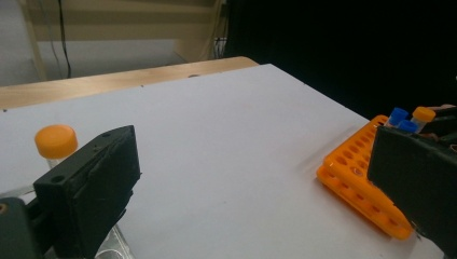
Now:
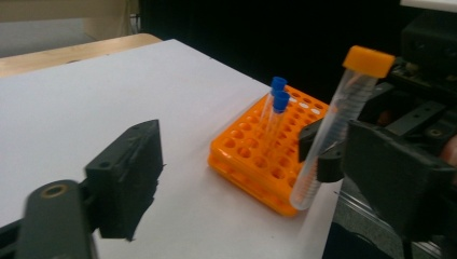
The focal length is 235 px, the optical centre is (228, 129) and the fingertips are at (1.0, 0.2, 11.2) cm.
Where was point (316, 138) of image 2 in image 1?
out of view
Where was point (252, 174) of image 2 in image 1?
[365, 190]
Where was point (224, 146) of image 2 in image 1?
[338, 161]
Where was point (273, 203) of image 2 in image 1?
[382, 222]
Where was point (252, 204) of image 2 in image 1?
[357, 220]
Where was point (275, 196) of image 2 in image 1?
[386, 216]
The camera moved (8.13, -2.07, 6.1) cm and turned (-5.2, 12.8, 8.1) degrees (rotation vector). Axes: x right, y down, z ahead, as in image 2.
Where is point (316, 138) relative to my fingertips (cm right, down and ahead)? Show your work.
In image 1: out of view, so can't triangulate
Depth by eye ≈ 14.5 cm
Right of the camera = (x - centre x) × depth / focal length = (316 - 228) × 14.5 / 235 = 5.4 cm
Down from the camera = (y - centre y) × depth / focal length = (138 - 129) × 14.5 / 235 = 0.6 cm
Offset = (right, down, depth) - fingertips = (5.4, 0.6, 14.5) - (1.0, 0.2, 11.2) = (4.4, 0.4, 3.3) cm
Between the fingers? no
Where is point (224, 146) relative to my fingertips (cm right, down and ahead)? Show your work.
In image 1: (338, 161)
Lens distortion: small
Without the rotation = (338, 161) rotated by (5.2, -12.8, -8.1) degrees = (281, 127)
Parallax in x = 281 - 224 = 57 px
Pixels from centre = 281 - 228 = 53 px
Depth = (focal length × move right - pixels from centre × move ahead) / parallax = (235 × 8.13 - 53 × 6.1) / 57 = (1910.55 - 323.3) / 57 = 1587.25 / 57 = 27.8 cm
Right of the camera = (x - centre x) × depth / focal length = (224 - 228) × 27.8 / 235 = -0.5 cm
Down from the camera = (y - centre y) × depth / focal length = (146 - 129) × 27.8 / 235 = 2.0 cm
Offset = (right, down, depth) - fingertips = (-0.5, 2.0, 27.8) - (1.0, 0.2, 11.2) = (-1.5, 1.8, 16.6) cm
Between the fingers? no
